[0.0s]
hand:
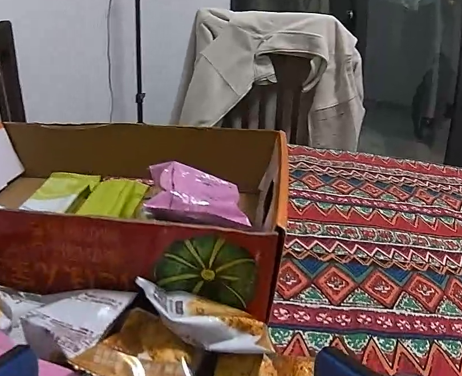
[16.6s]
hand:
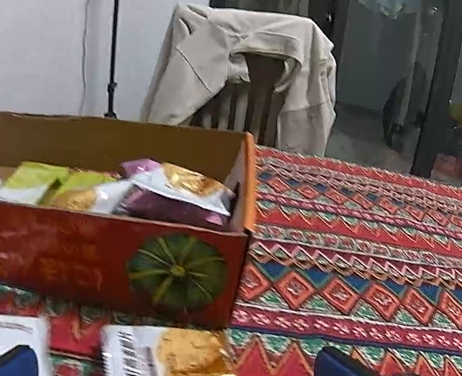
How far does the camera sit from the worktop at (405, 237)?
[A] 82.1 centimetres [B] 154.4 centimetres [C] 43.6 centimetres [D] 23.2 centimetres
[C] 43.6 centimetres

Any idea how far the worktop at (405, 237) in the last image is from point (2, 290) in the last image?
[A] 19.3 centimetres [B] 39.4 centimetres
[B] 39.4 centimetres

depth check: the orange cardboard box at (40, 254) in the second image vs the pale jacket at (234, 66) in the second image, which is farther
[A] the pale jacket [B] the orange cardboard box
[A] the pale jacket

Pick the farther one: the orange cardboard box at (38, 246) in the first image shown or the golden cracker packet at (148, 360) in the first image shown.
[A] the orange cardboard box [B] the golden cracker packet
[A] the orange cardboard box

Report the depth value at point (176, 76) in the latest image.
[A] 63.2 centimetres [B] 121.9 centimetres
[B] 121.9 centimetres

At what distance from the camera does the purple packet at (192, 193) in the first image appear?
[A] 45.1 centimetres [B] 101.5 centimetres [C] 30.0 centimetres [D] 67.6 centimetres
[C] 30.0 centimetres

